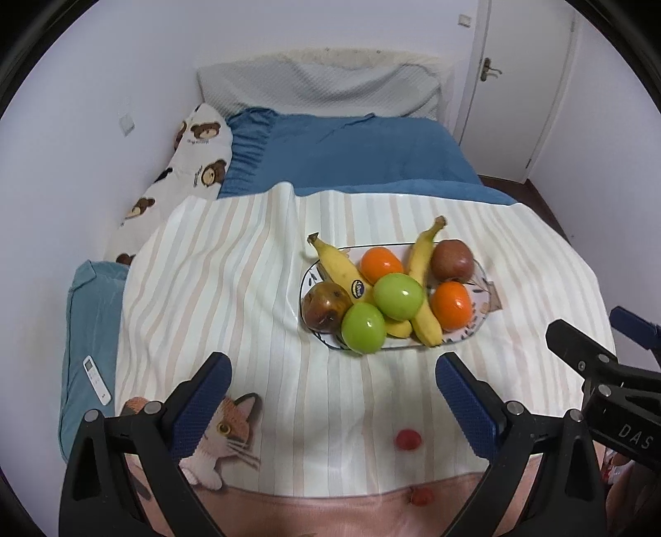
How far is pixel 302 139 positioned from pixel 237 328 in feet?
3.777

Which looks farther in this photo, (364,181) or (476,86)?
(476,86)

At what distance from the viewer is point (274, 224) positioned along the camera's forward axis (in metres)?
0.406

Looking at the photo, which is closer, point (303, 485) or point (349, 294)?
point (303, 485)

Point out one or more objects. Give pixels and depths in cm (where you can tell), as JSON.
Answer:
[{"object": "red apple", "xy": [452, 260], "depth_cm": 31.0}, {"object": "white remote", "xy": [97, 380]}, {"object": "oval patterned plate", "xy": [480, 297], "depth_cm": 32.5}, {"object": "blue sheet", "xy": [351, 153], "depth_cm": 108.3}, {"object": "bruised brown apple", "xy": [324, 308], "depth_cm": 30.1}]

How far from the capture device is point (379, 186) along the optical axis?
1.510 ft

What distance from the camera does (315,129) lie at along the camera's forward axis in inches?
47.49

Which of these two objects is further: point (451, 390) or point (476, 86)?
point (476, 86)

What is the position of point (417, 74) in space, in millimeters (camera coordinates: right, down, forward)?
(512, -1222, 1078)

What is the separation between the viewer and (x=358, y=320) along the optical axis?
28.8 cm

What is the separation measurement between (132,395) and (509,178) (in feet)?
8.828

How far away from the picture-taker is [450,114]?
1347mm

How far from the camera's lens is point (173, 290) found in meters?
0.353

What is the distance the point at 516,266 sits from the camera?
33.8 centimetres

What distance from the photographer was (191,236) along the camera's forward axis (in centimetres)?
42.1

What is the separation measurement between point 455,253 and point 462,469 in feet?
0.952

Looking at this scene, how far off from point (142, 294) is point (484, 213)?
2.177 ft

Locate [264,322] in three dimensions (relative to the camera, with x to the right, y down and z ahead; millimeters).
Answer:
(-87, 56, 319)
